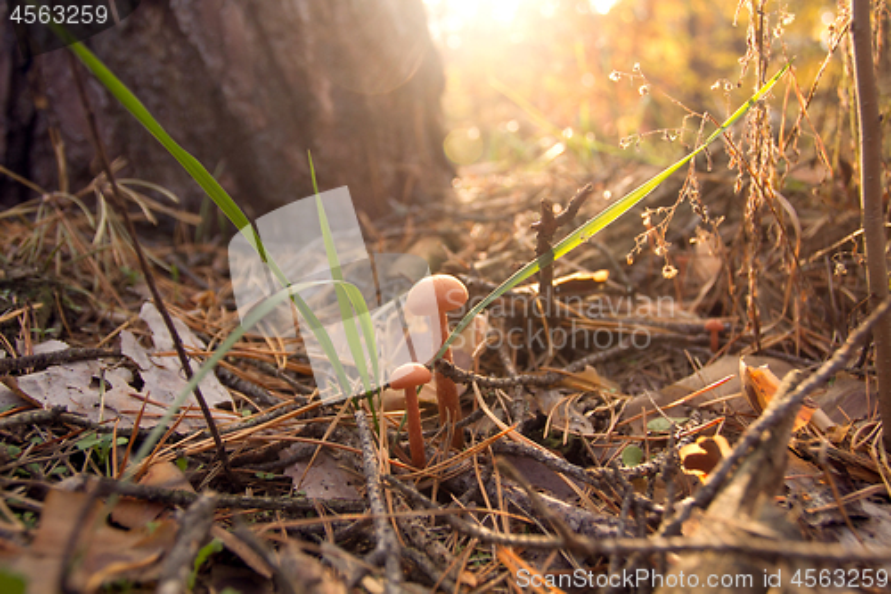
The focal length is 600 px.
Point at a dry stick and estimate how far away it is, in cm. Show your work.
Location: (147, 268)
Edges: (68, 54), (232, 482)
Size in the image = √((232 - 68)² + (482 - 54)²) = 458 px
Real size ≈ 16.2 cm
Distance = focal length · real size / size in the image = 600 · 16.2 / 458 = 21.2 cm
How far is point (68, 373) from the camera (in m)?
0.276
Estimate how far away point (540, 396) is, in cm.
30.9
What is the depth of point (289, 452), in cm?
27.2
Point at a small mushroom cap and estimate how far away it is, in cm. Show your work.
Location: (435, 295)
Edges: (405, 304), (465, 289)
Size in the image = √((465 - 405)² + (304 - 289)²) = 62 px
Real size ≈ 2.6 cm
Distance = focal length · real size / size in the image = 600 · 2.6 / 62 = 25.2 cm
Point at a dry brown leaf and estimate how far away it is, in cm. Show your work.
Location: (768, 389)
Edges: (740, 373), (827, 427)
Size in the image = √((827 - 740)² + (427 - 373)²) = 102 px
Real size ≈ 4.4 cm
Distance = focal length · real size / size in the image = 600 · 4.4 / 102 = 25.9 cm
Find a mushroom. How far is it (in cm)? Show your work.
Location: (437, 305)
Edges: (433, 275), (455, 446)
Size in the image = √((455 - 433)² + (446 - 275)²) = 172 px
Real size ≈ 7.3 cm
Distance = focal length · real size / size in the image = 600 · 7.3 / 172 = 25.5 cm
